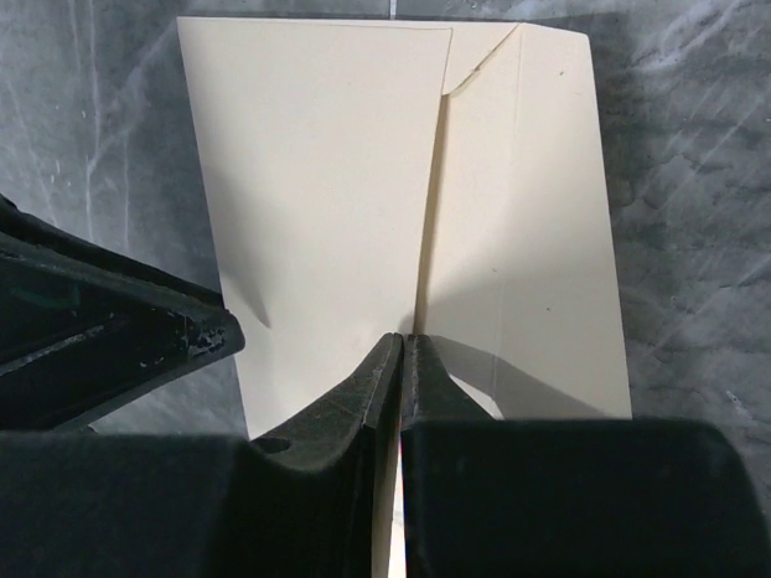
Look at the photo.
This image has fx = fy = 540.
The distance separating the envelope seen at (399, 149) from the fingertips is 2 inches.
